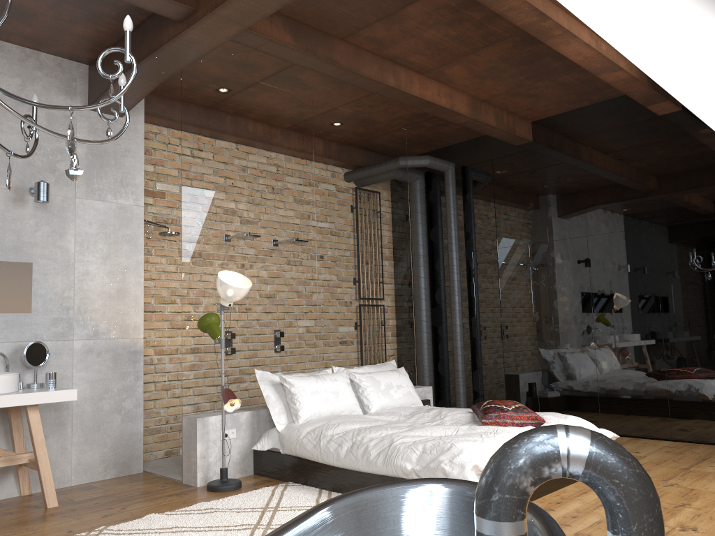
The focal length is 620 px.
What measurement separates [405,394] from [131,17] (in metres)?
3.77

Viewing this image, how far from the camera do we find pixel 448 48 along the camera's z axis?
16.5 ft

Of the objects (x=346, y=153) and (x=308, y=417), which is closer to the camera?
(x=308, y=417)

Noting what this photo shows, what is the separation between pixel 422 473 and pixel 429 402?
2.78 m

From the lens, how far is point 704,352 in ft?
18.3

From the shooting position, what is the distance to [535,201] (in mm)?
6825

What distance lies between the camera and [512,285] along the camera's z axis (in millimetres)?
6972

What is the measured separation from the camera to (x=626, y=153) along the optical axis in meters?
6.15

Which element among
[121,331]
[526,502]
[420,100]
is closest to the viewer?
[526,502]

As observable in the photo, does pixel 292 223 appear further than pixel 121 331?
Yes

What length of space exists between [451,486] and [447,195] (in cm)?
567

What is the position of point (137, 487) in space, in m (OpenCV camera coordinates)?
(-1.63, 1.63, 4.59)

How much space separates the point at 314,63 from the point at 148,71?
124cm

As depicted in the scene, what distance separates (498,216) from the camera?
7153mm

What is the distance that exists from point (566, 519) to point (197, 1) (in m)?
3.82

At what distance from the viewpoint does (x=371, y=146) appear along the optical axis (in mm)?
6583

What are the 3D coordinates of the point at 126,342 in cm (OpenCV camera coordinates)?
(-191, 61, 512)

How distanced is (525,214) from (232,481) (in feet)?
14.0

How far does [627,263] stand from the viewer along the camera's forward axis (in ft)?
20.0

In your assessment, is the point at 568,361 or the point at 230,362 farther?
the point at 568,361

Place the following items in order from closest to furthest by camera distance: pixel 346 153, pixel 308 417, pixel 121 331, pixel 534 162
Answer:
pixel 308 417 < pixel 121 331 < pixel 346 153 < pixel 534 162

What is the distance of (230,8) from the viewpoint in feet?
12.3

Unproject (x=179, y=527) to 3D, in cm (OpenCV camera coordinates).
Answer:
(-101, 148, 352)
